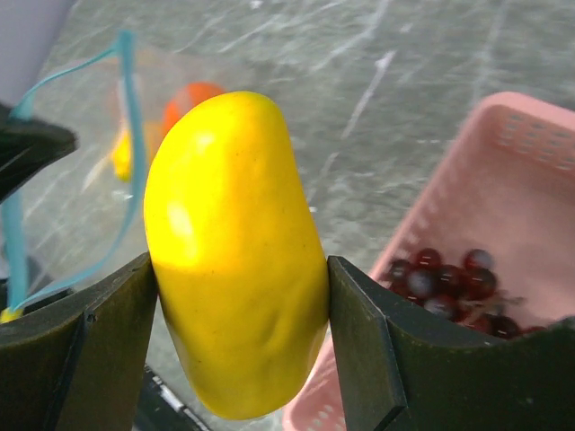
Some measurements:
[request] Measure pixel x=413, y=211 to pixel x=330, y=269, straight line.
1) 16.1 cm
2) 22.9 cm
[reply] 1
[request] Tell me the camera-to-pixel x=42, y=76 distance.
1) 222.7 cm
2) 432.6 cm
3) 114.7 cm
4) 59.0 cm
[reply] 4
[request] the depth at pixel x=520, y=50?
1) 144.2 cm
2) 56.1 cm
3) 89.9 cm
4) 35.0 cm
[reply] 4
